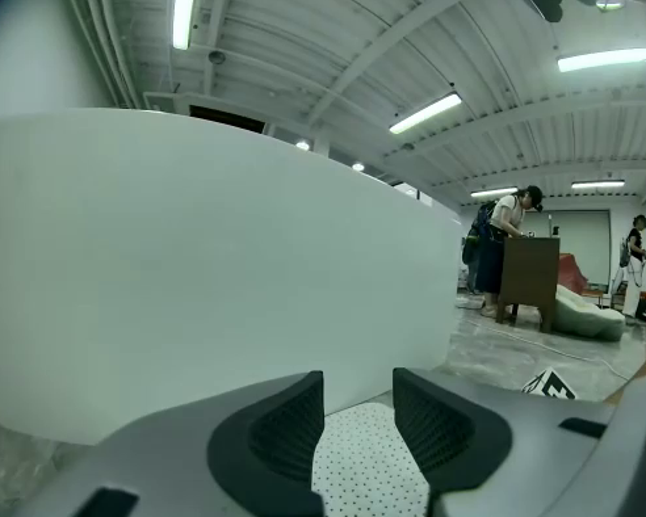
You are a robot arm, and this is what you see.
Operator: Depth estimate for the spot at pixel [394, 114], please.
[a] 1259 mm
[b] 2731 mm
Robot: b
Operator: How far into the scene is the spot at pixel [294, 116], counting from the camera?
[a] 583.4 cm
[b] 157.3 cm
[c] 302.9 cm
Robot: c
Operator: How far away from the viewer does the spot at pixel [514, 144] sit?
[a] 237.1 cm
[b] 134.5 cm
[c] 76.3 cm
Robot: a
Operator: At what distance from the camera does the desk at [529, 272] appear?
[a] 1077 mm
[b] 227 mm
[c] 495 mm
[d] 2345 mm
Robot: a
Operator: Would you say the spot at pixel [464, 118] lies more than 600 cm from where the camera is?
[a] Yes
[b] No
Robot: b
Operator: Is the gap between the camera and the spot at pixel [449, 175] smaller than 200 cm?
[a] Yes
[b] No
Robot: b
